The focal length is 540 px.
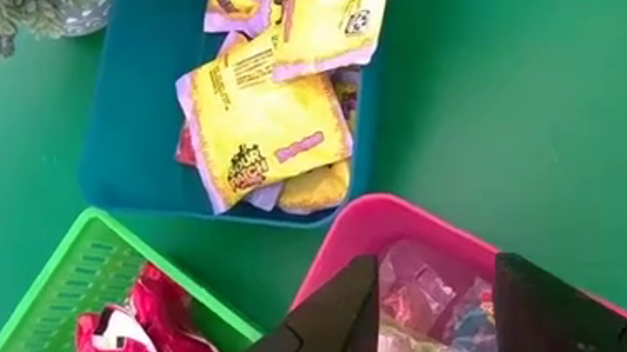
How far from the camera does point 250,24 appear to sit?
30.2 cm

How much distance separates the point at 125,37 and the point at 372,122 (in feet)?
0.416

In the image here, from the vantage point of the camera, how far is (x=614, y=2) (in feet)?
0.851

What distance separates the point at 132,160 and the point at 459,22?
0.595ft

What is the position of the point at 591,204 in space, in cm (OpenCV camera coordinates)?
(13.2, 1.3, 24.4)

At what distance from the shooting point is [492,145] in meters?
0.264

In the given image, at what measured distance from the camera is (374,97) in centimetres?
25.6

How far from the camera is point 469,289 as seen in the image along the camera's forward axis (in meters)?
0.236

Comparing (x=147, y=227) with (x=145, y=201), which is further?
(x=147, y=227)

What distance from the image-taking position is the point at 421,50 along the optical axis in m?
0.285

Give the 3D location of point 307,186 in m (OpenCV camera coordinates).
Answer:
(-0.002, 0.005, 0.270)

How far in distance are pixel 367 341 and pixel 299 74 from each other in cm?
18.5

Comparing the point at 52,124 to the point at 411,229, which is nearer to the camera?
the point at 411,229

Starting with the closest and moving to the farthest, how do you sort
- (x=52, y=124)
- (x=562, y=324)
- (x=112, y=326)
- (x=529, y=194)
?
(x=562, y=324)
(x=112, y=326)
(x=529, y=194)
(x=52, y=124)

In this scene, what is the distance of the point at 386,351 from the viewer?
0.769 feet

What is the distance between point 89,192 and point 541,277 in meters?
0.212

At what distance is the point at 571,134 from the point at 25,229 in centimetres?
31.1

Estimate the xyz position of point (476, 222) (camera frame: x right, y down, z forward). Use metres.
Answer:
(0.080, 0.023, 0.259)

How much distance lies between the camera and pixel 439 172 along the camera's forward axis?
0.883 feet

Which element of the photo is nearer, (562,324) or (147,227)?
(562,324)

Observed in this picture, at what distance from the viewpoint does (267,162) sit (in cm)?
26.4

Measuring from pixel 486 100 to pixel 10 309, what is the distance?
292 mm

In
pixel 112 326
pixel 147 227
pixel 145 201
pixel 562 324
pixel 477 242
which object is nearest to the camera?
pixel 562 324
